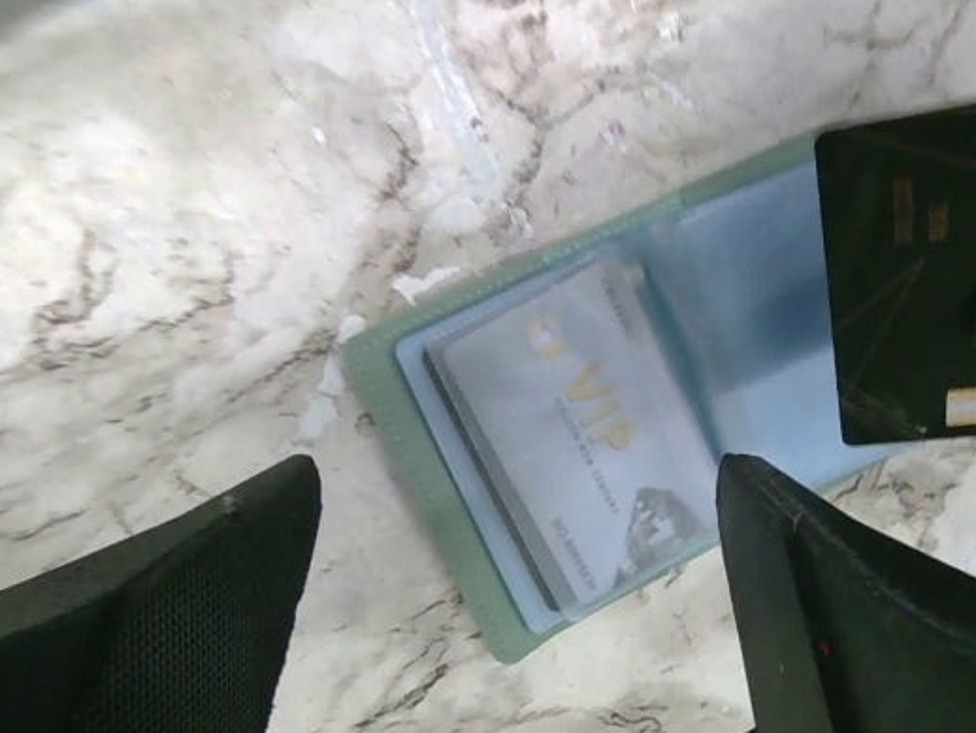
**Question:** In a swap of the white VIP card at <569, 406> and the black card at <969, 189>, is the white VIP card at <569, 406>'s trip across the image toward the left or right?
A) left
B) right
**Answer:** B

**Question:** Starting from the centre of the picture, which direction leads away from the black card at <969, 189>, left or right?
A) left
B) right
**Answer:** A

